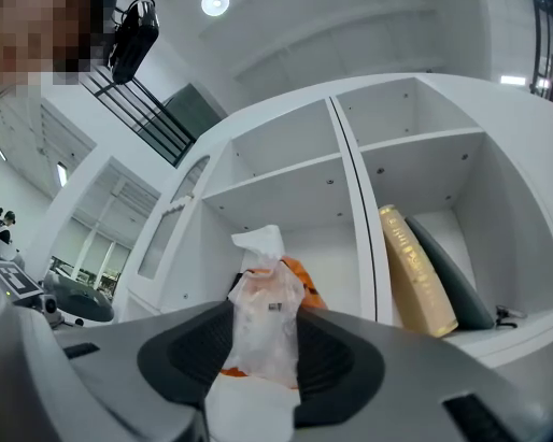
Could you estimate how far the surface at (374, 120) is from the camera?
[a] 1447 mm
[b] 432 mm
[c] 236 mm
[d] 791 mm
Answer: [b]
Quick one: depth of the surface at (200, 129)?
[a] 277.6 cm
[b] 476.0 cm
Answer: [a]
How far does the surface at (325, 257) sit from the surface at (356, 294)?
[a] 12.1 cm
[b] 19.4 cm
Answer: [a]
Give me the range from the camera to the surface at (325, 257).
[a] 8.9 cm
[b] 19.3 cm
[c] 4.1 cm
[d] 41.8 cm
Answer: [d]
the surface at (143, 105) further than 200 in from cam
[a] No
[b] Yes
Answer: [a]
